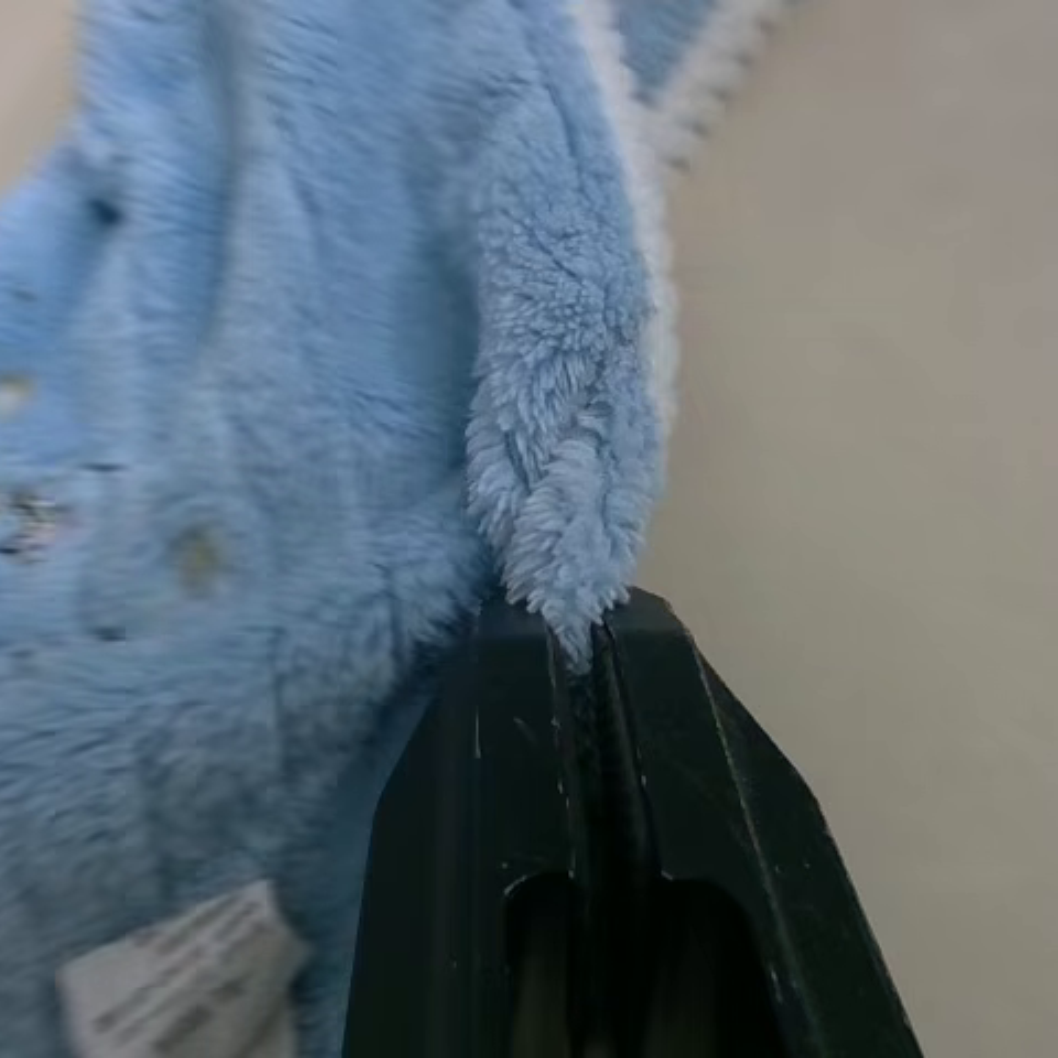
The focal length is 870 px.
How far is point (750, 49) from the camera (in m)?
0.124
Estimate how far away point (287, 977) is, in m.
0.081
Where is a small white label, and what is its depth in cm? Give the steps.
Position in the image: (168, 995)
Endpoints: (60, 969), (298, 969)
Size in the image = 298 - 60 = 238 px
True size ≈ 2.1 cm
Depth = focal length × true size / size in the image = 870 × 2.1 / 238 = 7.7 cm
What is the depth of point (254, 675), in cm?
8.6
